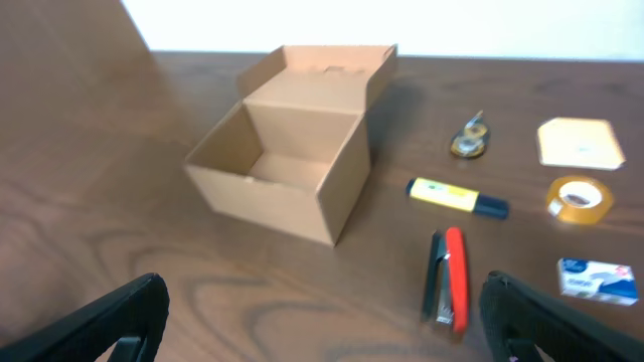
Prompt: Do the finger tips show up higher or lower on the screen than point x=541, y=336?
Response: The finger tips are higher in the photo.

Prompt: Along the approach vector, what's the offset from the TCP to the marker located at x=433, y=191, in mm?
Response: Around 288 mm to go.

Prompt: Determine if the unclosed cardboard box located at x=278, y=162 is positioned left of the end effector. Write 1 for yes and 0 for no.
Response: 1

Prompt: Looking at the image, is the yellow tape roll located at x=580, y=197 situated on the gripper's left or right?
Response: Right!

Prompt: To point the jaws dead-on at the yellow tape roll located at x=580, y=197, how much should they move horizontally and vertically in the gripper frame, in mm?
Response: In the gripper's frame, pointing the fingers straight at the yellow tape roll located at x=580, y=197 calls for a shift of 282 mm to the right and 93 mm down.

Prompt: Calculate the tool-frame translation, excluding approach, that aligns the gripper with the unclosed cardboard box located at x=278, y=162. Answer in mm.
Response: The gripper should go 68 mm to the left and 120 mm down.

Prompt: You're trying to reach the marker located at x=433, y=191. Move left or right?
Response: Right, as far as I can tell.

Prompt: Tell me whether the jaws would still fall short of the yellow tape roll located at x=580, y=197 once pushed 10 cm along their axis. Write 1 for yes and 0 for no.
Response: 1

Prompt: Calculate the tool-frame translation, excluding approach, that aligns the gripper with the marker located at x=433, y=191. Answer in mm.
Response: To center the marker located at x=433, y=191 on the tool axis, the gripper moves 138 mm to the right and 109 mm down.

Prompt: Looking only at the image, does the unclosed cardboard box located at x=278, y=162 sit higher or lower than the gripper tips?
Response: In the image, the unclosed cardboard box located at x=278, y=162 appears higher than the gripper tips.

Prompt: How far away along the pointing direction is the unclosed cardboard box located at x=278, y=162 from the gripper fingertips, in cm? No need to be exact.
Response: Roughly 41 cm ahead of the tips.

